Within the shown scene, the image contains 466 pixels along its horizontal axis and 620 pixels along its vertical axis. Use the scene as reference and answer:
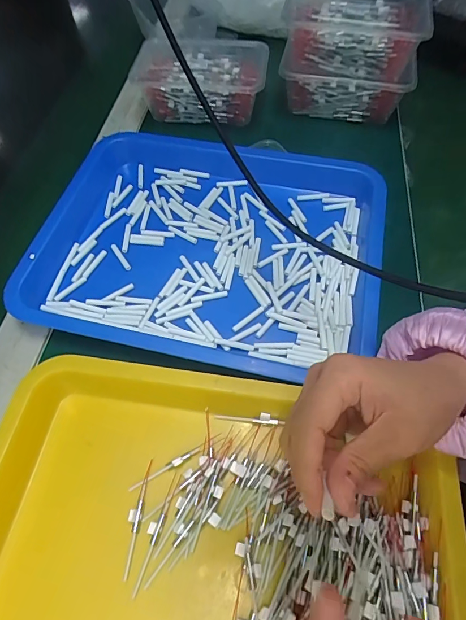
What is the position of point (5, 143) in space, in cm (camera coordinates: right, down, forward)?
(-66.8, -48.9, 114.8)

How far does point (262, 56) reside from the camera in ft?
1.690

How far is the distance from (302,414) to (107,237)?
1.019ft

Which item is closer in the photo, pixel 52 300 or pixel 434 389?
pixel 434 389

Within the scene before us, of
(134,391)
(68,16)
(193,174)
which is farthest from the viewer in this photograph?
(68,16)

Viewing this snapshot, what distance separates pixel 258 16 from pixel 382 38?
0.811ft

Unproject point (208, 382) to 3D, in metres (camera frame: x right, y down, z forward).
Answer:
(-0.019, 0.058, 0.312)

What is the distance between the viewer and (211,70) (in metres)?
0.504

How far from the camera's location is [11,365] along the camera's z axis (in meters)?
0.358

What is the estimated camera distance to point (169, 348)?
0.328 m

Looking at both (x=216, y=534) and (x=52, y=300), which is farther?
(x=52, y=300)

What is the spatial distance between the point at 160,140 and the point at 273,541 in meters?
0.422

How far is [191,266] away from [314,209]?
0.155 meters

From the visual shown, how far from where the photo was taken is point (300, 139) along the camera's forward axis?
1.888 feet

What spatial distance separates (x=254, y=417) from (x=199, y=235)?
203 mm

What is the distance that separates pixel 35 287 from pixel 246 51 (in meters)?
0.411

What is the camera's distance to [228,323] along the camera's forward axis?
0.366m

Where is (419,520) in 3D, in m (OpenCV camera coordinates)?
(0.130, 0.147, 0.274)

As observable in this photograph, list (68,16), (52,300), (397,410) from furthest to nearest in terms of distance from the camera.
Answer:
(68,16) > (52,300) > (397,410)

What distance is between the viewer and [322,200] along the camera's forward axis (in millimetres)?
443

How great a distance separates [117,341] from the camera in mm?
332

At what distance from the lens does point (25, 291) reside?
1.195ft

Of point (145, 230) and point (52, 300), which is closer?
point (52, 300)
